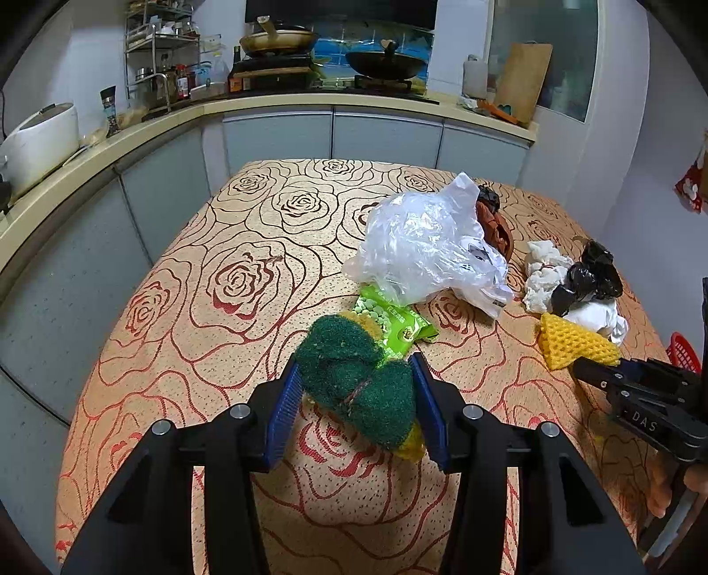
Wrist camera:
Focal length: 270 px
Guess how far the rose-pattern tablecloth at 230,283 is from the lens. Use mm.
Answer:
Somewhere near 216 mm.
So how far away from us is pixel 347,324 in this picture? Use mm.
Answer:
Around 112 mm.
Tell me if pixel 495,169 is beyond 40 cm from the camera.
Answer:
Yes
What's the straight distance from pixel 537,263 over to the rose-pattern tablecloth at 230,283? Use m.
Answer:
Approximately 0.290 m.
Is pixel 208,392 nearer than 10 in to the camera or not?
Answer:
Yes
